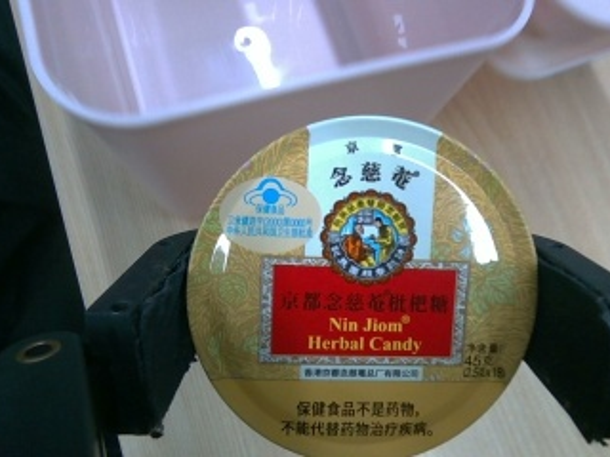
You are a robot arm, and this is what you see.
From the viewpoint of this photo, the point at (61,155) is 0.231 meters away.
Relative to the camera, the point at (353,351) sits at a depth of 0.078 meters.
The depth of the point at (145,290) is 0.071 meters.
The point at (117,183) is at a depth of 0.232 meters.
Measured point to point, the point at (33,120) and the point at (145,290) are 0.261 meters apart.
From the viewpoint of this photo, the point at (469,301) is 0.078 meters away.
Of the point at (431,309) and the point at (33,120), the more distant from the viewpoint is the point at (33,120).
